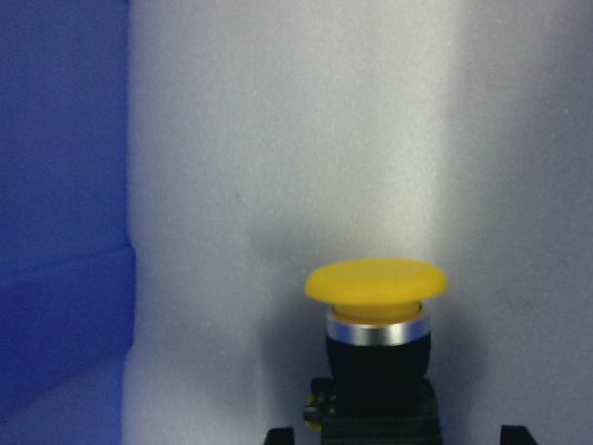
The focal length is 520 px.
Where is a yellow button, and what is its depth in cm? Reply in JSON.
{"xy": [374, 289], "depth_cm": 13.6}
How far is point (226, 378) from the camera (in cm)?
17.0
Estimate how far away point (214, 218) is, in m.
0.163
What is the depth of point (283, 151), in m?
0.160
